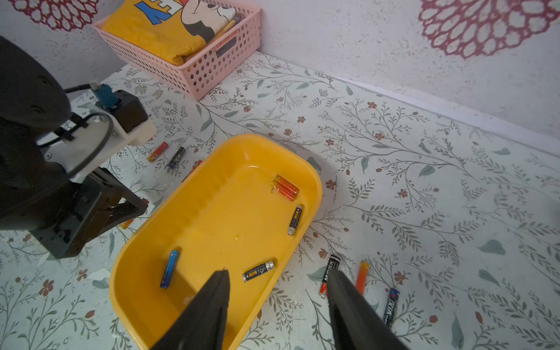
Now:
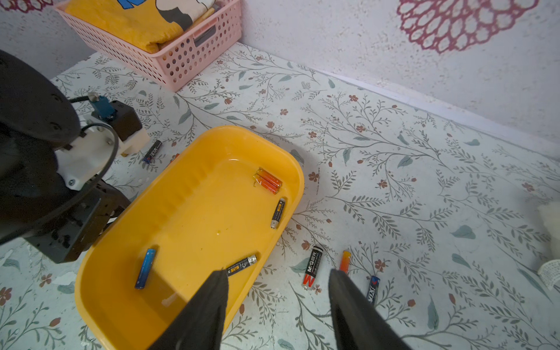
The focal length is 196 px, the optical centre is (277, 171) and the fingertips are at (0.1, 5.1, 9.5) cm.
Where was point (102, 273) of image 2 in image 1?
[132, 271]
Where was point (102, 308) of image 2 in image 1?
[132, 304]
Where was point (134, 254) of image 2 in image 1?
[159, 255]
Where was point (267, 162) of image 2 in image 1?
[285, 169]
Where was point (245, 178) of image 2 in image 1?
[263, 184]
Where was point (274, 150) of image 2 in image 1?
[291, 158]
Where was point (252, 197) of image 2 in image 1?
[269, 203]
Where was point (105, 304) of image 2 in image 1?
[135, 301]
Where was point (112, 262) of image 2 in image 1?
[141, 262]
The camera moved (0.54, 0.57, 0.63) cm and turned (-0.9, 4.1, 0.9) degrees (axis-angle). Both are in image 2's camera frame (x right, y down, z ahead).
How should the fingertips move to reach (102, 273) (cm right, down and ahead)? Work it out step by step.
Match in image 1: (132, 271)
Lens distortion: small
Without the rotation = (132, 271) rotated by (0.9, -4.1, -0.9) degrees = (112, 275)
Shift in x = 112 − 102 = 10 px
Pixels from centre = 112 − 277 = -165 px
Depth = (focal length × move right − pixels from centre × move ahead) / shift = (196 × 0.54 − (-165) × 0.63) / 10 = (105.84 − (-103.95)) / 10 = 209.79 / 10 = 21.0 cm
Right of the camera ≈ -18.8 cm
Down from the camera ≈ 10.2 cm
Offset = (right, down, depth) − fingertips = (-18.8, 10.2, 21.0) − (0.1, 5.1, 9.5) = (-18.9, 5.1, 11.5) cm
Between the fingers? no
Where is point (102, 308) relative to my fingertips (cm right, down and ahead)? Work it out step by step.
Match in image 1: (132, 304)
Lens distortion: small
Without the rotation = (132, 304) rotated by (0.9, -4.1, -0.9) degrees = (113, 310)
Shift in x = 113 − 102 = 11 px
Pixels from centre = 113 − 277 = -164 px
Depth = (focal length × move right − pixels from centre × move ahead) / shift = (196 × 0.54 − (-164) × 0.63) / 11 = (105.84 − (-103.32)) / 11 = 209.16 / 11 = 19.0 cm
Right of the camera ≈ -17.0 cm
Down from the camera ≈ 12.4 cm
Offset = (right, down, depth) − fingertips = (-17.0, 12.4, 19.0) − (0.1, 5.1, 9.5) = (-17.1, 7.3, 9.5) cm
Between the fingers? no
